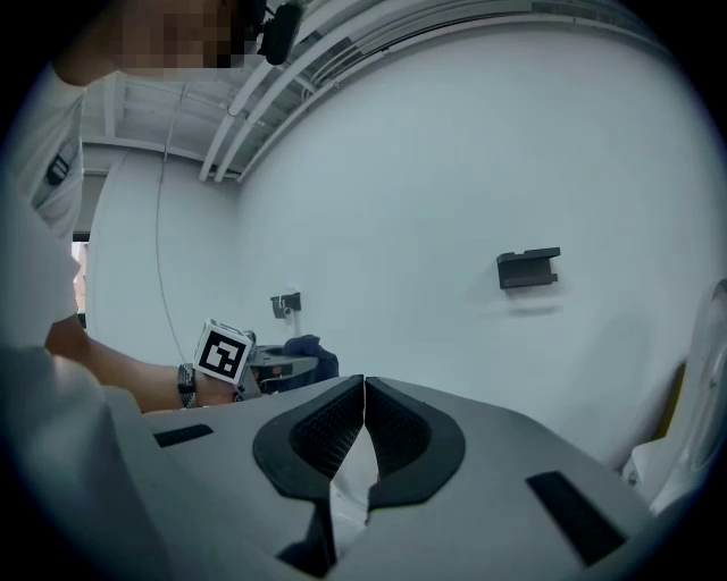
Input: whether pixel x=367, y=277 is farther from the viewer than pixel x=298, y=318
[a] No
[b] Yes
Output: [a]
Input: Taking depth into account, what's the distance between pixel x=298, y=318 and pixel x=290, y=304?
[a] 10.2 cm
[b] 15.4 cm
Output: [a]
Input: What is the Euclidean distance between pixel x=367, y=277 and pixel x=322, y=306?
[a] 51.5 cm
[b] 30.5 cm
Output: [b]
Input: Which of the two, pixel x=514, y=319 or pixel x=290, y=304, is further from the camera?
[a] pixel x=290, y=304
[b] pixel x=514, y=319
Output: [a]
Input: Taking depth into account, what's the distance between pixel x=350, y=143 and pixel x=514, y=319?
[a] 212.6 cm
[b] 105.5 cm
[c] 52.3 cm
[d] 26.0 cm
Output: [b]
